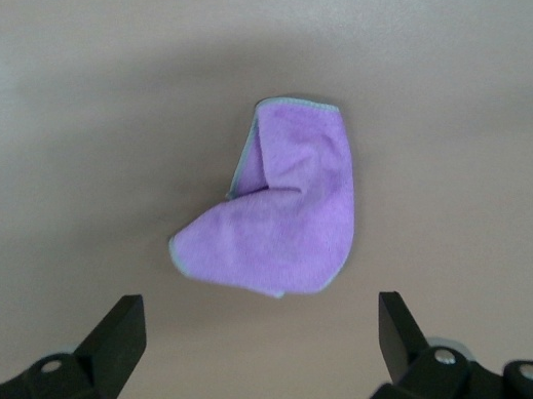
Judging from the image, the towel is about 7 in long.
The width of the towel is 5 in.
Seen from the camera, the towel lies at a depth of 14 in.
